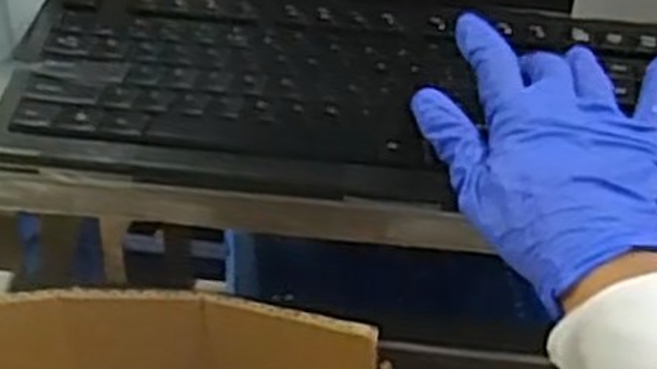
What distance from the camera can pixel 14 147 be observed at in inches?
20.76

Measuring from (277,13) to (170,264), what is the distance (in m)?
1.260

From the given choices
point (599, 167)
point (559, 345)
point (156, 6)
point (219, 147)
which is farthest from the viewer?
point (156, 6)

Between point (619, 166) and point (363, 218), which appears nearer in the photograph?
point (619, 166)

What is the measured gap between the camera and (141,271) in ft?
6.096

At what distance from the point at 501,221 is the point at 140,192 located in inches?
7.62

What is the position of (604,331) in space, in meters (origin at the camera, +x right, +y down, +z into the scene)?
(0.103, 0.055, 0.394)

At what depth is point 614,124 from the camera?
475mm

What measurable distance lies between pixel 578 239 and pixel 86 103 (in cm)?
26.8

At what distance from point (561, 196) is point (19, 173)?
0.907 ft

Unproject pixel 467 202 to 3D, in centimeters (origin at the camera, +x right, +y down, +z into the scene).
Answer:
(6.2, 0.8, 46.7)

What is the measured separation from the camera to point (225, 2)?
60.6 cm

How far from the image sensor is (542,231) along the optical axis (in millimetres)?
434

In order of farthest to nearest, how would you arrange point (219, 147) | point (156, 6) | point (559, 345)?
point (156, 6)
point (219, 147)
point (559, 345)

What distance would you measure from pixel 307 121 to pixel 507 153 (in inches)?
4.71

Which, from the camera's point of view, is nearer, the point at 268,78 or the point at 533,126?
the point at 533,126

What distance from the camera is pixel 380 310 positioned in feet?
3.630

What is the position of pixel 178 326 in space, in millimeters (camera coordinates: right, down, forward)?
(-65, 62, 457)

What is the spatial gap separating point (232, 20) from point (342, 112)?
0.097 m

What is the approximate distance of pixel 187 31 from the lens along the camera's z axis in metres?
0.584

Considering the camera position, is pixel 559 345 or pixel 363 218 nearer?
pixel 559 345

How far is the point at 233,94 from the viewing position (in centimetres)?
55.3

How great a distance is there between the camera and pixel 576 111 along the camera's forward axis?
47.7 cm
